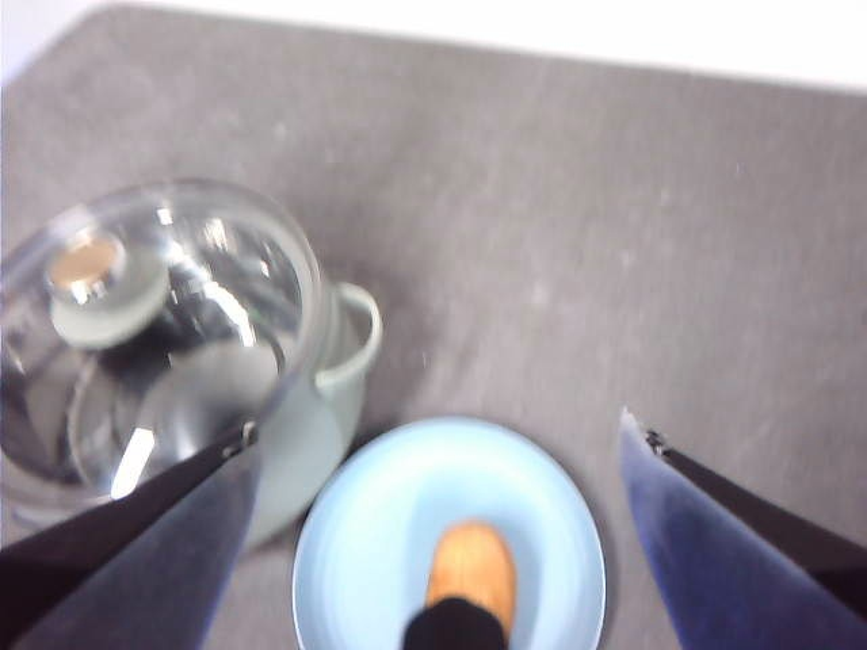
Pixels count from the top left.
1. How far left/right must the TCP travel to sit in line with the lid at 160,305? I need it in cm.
Left by 16.8 cm.
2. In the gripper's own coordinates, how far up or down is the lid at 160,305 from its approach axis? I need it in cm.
Down by 4.9 cm.
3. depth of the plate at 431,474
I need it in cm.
43.7 cm.
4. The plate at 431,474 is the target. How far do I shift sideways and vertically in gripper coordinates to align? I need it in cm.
Left by 0.9 cm, down by 18.7 cm.
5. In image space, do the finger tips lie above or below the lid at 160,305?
Below.
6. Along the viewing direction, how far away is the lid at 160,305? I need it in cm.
36.3 cm.
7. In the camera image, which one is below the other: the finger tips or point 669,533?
Point 669,533.
